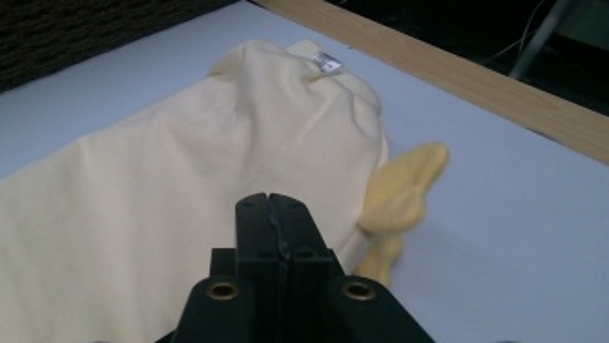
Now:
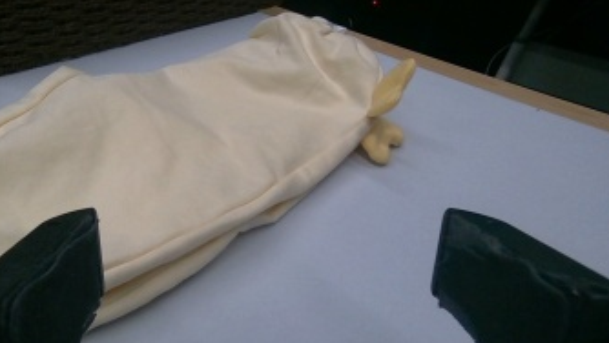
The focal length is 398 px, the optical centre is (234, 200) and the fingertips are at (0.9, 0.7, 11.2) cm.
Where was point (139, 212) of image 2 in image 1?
out of view
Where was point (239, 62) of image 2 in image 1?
[183, 125]
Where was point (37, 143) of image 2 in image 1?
out of view
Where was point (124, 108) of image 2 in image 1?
out of view
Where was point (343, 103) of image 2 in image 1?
[322, 205]
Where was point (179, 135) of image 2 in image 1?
[61, 319]
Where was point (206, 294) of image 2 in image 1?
out of view
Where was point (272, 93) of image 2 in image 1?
[224, 180]
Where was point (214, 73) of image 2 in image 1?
[147, 144]
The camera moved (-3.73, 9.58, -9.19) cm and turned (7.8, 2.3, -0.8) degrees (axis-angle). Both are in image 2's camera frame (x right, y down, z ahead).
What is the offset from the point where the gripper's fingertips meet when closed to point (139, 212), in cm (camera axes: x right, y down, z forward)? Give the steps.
Match in image 1: out of view, so can't triangulate
Depth by eye ≈ 17.8 cm
Right of the camera = (x - centre x) · depth / focal length = (139 - 234) · 17.8 / 398 = -4.2 cm
Down from the camera = (y - centre y) · depth / focal length = (212 - 200) · 17.8 / 398 = 0.5 cm
From the fingertips = (right, down, depth) - fingertips = (-4.2, 0.5, 17.8) - (0.9, 0.7, 11.2) = (-5.1, -0.2, 6.6) cm
Would the fingertips close on that exact spot? no
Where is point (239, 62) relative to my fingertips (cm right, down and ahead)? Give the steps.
Match in image 1: (183, 125)
Lens distortion: small
With the camera's turn undone = (183, 125) rotated by (-7.8, -2.3, 0.8) degrees = (168, 179)
Shift in y = 179 - 62 = 117 px
Pixels from centre = 179 - 200 = -21 px
Depth = (focal length · move down - pixels from centre · move ahead) / shift = (398 · 9.58 - (-21) · (-9.19)) / 117 = (3812.84 - 192.99) / 117 = 3619.85 / 117 = 30.9 cm
Right of the camera = (x - centre x) · depth / focal length = (239 - 234) · 30.9 / 398 = 0.4 cm
Down from the camera = (y - centre y) · depth / focal length = (62 - 200) · 30.9 / 398 = -10.7 cm
From the fingertips = (right, down, depth) - fingertips = (0.4, -10.7, 30.9) - (0.9, 0.7, 11.2) = (-0.5, -11.4, 19.7) cm
Would the fingertips close on that exact spot? no
